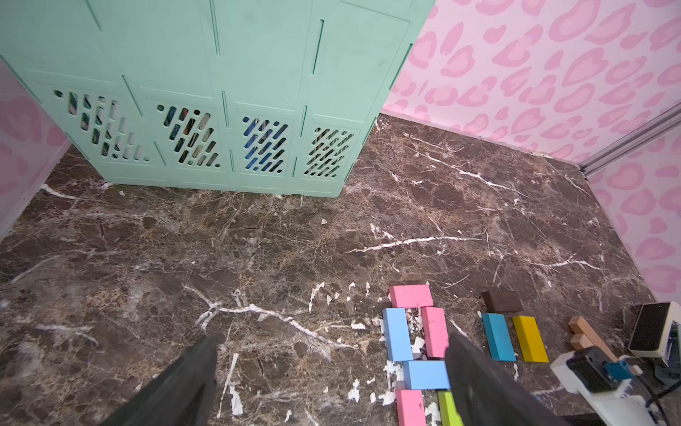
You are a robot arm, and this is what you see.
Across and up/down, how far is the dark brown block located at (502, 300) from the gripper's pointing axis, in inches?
right: 11.0 and down: 8.3
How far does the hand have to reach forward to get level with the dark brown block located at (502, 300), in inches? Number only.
8.9
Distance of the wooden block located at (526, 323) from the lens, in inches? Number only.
14.8
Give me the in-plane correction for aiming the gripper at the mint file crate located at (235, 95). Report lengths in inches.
left: 3.7 and up: 3.1
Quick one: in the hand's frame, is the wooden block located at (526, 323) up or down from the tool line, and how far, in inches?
down: 8.9
